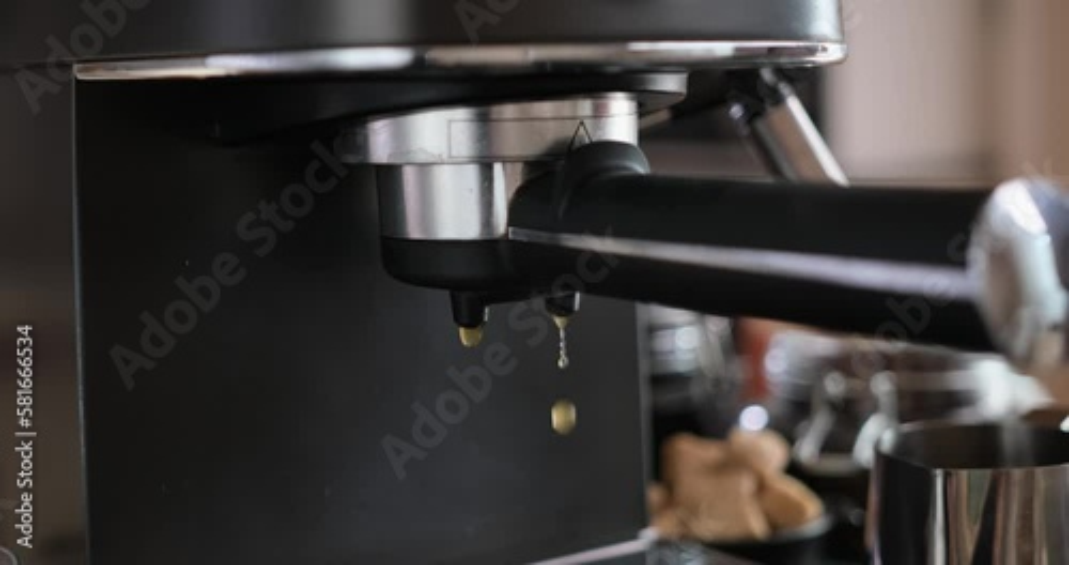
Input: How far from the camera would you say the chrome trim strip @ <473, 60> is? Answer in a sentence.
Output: The estimated depth of the chrome trim strip @ <473, 60> from the camera is 623mm.
